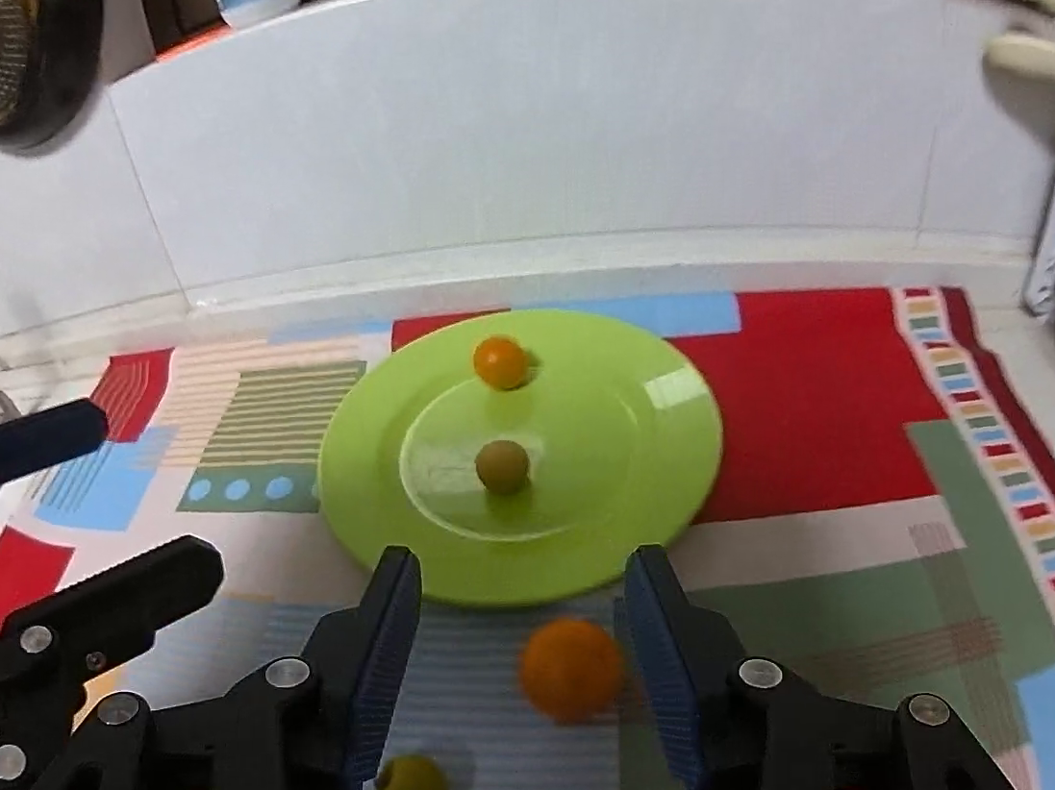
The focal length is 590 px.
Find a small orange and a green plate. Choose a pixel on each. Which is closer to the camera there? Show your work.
Small orange: pixel (569, 666), depth ≈ 19.8 cm
Green plate: pixel (617, 423), depth ≈ 32.4 cm
Comparison: 19.8 < 32.4
Closer: small orange
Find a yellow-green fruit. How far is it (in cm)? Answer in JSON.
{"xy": [409, 788], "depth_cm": 17.5}
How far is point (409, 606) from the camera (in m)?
0.108
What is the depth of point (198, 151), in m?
0.346
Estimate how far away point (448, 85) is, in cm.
32.2
